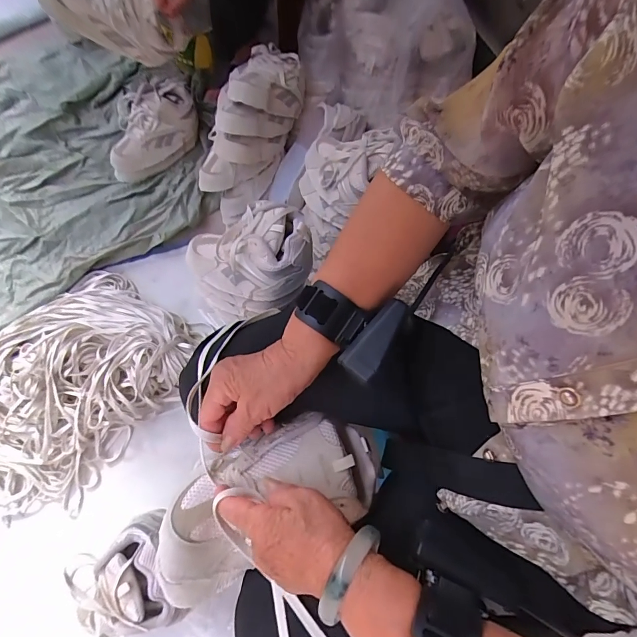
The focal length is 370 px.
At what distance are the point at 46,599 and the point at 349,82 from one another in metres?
1.183

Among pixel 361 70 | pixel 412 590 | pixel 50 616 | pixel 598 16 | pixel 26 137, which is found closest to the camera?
pixel 598 16

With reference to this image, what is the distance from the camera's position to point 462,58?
0.862m

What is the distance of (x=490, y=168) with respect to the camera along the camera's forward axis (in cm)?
24.3

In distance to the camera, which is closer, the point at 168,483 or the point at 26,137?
the point at 168,483

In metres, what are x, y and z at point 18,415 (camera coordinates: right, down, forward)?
(-0.566, 0.183, 0.706)

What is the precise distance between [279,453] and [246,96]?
0.625m

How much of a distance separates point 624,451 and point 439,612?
0.475 ft

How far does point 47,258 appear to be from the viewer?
833 millimetres

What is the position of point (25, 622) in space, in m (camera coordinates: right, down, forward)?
(-0.521, 0.540, 0.666)

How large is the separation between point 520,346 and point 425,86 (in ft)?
2.839

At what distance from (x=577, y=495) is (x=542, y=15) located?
254mm

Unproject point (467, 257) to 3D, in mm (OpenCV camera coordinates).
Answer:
(133, -54, 334)

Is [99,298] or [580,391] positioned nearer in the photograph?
[580,391]

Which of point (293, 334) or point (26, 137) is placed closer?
point (293, 334)

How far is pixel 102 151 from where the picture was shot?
0.948 m

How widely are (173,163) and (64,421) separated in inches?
25.31

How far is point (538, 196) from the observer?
20.0 cm

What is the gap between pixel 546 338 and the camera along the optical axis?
0.184 metres

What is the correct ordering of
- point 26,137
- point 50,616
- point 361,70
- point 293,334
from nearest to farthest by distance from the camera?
point 293,334
point 50,616
point 361,70
point 26,137

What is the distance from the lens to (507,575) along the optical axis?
10.42 inches

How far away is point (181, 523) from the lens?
1.050 ft

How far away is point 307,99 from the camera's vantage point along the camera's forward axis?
838 millimetres
